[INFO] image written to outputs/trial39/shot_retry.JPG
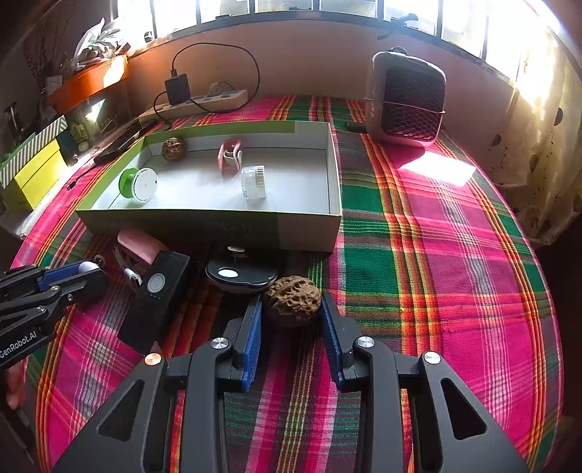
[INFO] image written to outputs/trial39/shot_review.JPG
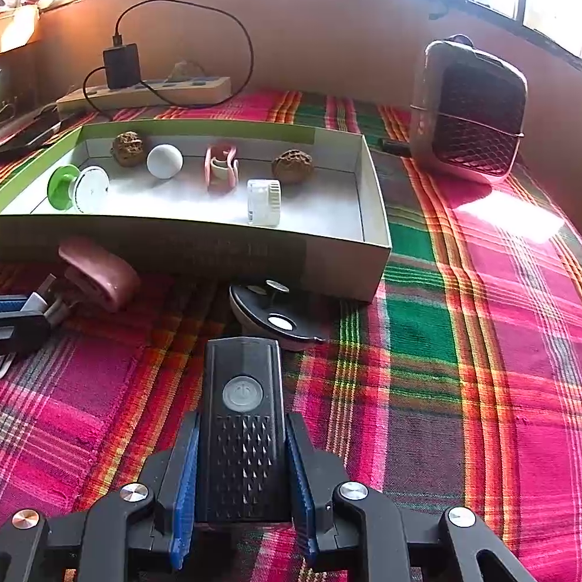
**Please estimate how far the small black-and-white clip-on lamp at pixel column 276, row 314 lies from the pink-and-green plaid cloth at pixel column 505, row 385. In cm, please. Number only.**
12.1

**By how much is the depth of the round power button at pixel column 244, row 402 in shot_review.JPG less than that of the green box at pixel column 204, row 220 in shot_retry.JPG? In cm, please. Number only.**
2.5

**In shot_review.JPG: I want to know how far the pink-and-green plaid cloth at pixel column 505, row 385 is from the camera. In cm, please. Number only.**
14.0

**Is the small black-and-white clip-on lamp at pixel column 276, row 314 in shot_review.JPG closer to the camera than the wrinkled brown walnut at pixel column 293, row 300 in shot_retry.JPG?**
No

